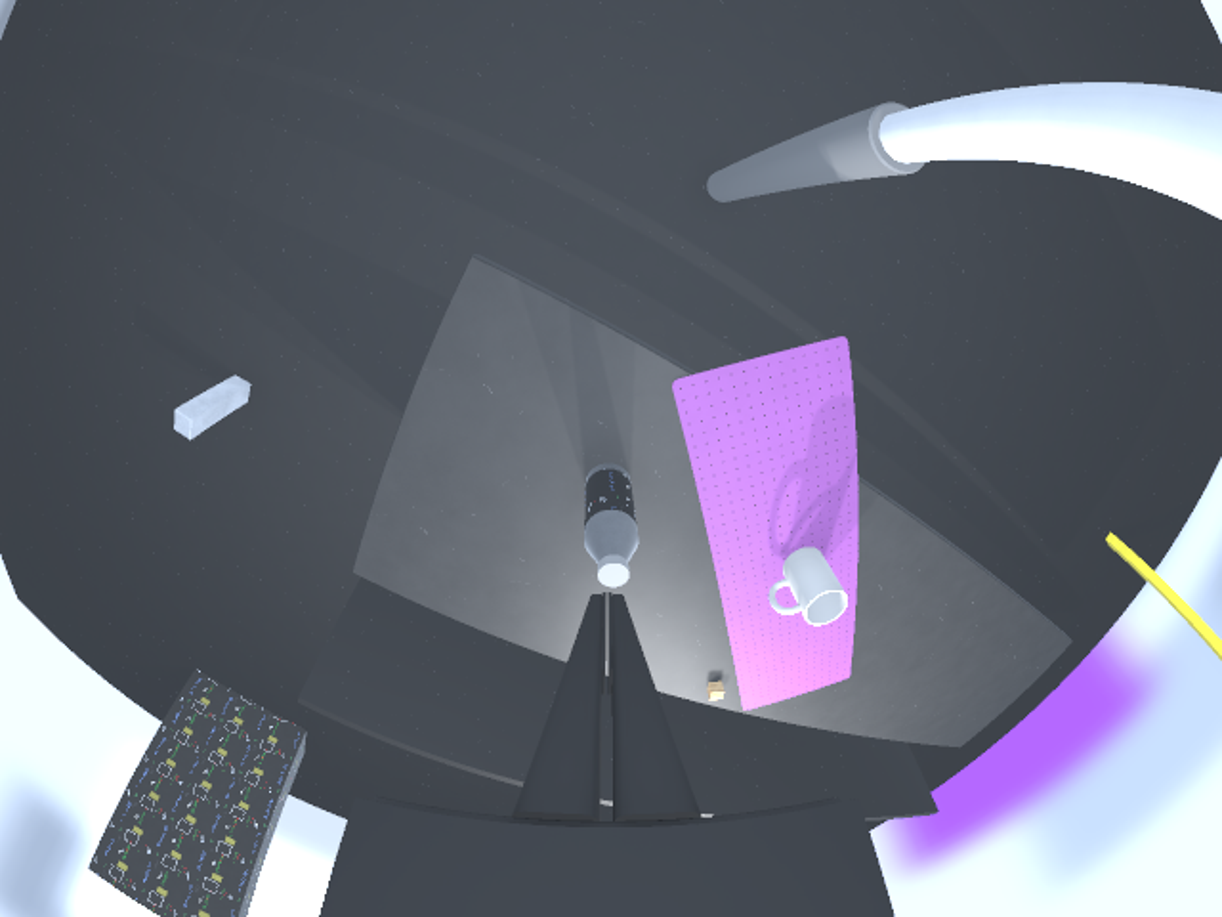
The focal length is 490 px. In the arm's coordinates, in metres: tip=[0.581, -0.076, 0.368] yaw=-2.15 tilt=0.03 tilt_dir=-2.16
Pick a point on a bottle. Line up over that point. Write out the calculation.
Bottle: pixel (610, 522)
Spot straight below the gripper: (597, 342)
Offset right in the picture: about 0.011 m
Offset up in the picture: about -0.153 m
Picture right, in the arm's axes = (cos(yaw), sin(yaw)) = (cos(-2.15), sin(-2.15)) = (-0.547, -0.837)
Picture up, in the arm's axes = (-sin(yaw), cos(yaw)) = (0.837, -0.547)
Move = offset right * picture right + offset up * picture up = 0.011 * (-0.547, -0.837) + (-0.153) * (0.837, -0.547) = (-0.134, 0.074) m
Target = tip + move = (0.581, -0.076) + (-0.134, 0.074) = (0.447, -0.002) m
Distance to move = sqrt((-0.134)^2 + 0.074^2) = 0.153 m
Already lined up (within 0.02 m)? 0.153 >= 0.02, so no
